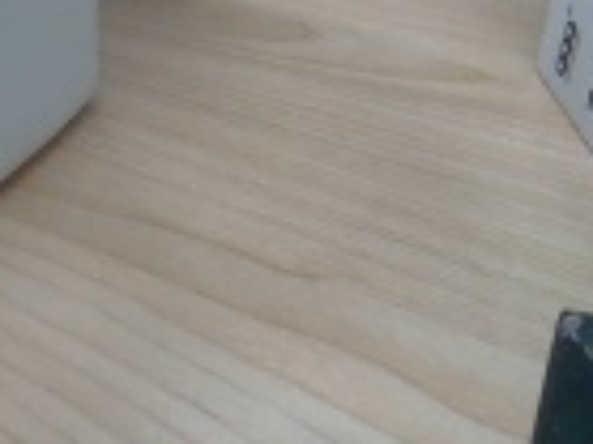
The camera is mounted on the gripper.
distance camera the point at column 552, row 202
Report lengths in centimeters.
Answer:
22.4 centimeters
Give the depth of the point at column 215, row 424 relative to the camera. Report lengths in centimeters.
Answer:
16.5 centimeters
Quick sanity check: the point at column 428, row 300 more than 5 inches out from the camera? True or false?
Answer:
true
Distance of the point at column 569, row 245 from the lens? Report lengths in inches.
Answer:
8.4 inches
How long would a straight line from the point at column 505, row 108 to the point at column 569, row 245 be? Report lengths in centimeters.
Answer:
5.3 centimeters
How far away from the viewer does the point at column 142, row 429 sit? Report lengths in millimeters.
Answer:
163 millimeters
